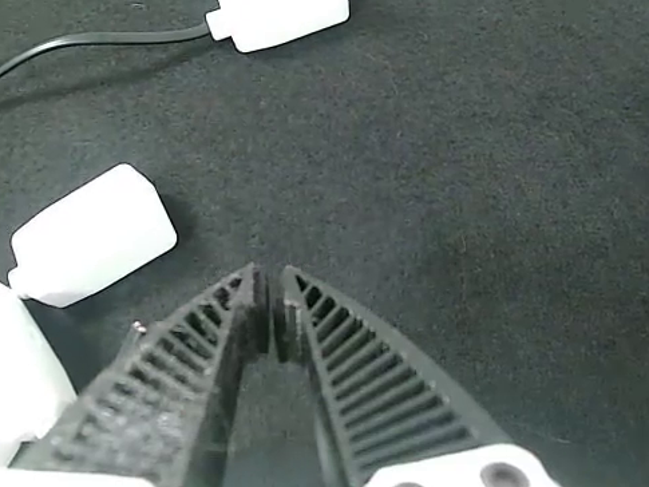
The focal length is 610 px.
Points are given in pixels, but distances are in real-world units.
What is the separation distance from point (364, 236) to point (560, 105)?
86mm

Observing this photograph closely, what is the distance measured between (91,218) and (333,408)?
0.13 m

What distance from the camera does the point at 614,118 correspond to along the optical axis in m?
0.21

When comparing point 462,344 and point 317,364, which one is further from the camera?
point 462,344

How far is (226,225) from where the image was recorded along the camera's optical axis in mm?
216

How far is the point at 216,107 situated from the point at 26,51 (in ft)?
0.28

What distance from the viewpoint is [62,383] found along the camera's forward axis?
0.609 feet

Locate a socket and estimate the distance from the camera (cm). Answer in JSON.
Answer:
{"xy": [94, 234], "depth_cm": 19.7}

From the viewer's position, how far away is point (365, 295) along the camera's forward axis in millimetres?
200

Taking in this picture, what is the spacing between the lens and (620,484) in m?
0.17

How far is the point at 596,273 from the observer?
19.5cm

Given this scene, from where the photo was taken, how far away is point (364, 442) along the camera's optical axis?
8.9 cm

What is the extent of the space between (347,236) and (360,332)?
0.10 m

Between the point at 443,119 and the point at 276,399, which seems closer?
the point at 276,399

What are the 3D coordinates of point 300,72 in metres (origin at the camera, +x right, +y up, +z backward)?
(-0.010, 0.068, -0.237)

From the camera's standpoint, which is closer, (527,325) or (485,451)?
(485,451)

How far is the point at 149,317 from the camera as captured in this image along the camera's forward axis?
206 millimetres

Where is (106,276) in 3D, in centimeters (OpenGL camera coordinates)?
(-7.2, -1.1, -20.2)
